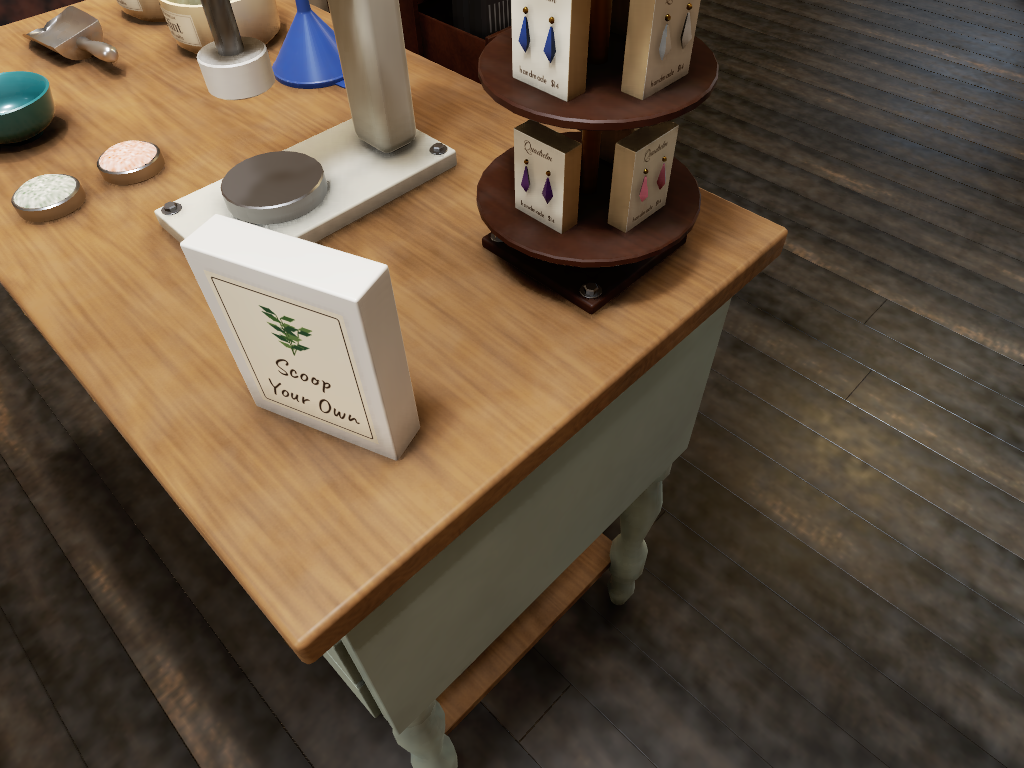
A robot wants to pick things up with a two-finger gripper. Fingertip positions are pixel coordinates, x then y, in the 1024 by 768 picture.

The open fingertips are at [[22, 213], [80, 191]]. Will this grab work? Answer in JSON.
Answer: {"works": false, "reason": "too_narrow"}

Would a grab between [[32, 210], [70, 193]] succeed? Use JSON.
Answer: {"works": false, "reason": "too_narrow"}

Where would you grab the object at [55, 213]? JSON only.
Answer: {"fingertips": [[7, 218], [93, 187]]}

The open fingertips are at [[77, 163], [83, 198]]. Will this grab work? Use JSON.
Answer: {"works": false, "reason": "misses"}

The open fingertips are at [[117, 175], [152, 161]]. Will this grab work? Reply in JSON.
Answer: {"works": false, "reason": "too_narrow"}

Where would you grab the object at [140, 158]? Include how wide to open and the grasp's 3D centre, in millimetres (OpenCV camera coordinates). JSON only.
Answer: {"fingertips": [[93, 179], [172, 155]], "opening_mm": 85, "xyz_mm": [-415, -238, 765]}

